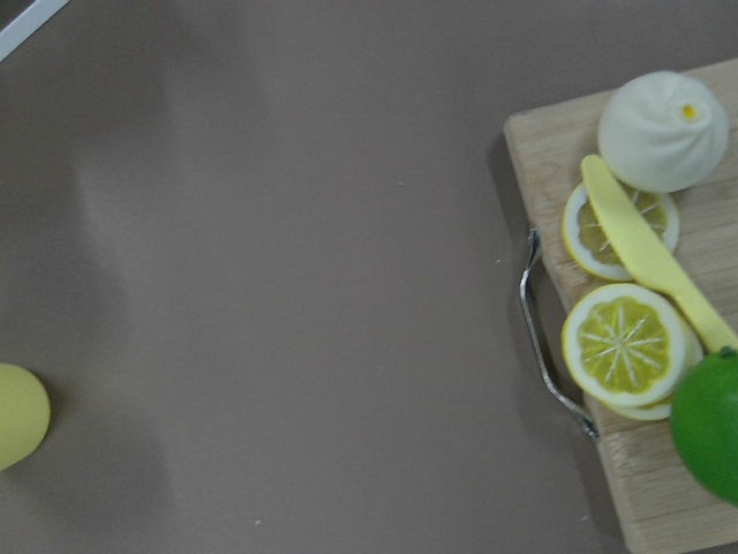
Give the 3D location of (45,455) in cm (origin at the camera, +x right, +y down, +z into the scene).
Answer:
(-18.6, 10.1, 30.7)

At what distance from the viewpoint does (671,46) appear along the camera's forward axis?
0.993 feet

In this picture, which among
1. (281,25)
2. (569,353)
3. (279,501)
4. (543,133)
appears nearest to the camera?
(569,353)

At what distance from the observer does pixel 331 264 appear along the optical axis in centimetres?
30.6

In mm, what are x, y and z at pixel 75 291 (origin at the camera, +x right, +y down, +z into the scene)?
(-174, 7, 317)

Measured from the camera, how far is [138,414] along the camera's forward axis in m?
0.306

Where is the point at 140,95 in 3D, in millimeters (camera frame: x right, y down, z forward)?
(-140, -113, 326)

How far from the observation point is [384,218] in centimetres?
30.6

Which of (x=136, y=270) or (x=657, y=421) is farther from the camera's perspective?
(x=136, y=270)

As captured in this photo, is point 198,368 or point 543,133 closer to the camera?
point 543,133

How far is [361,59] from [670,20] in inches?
6.99

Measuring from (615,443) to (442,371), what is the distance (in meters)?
0.091

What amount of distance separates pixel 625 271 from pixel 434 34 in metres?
0.173

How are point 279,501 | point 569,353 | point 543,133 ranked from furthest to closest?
point 279,501
point 543,133
point 569,353

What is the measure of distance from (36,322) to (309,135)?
0.642 feet

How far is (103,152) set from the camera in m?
0.324

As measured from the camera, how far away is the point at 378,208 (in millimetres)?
307

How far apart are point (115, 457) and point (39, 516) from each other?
5.6 cm

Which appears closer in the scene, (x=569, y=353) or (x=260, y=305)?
(x=569, y=353)

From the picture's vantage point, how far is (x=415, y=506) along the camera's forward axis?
289mm

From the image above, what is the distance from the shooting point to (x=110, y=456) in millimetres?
305

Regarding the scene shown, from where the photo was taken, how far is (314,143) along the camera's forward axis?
314 millimetres

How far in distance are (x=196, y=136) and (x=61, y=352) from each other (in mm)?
149
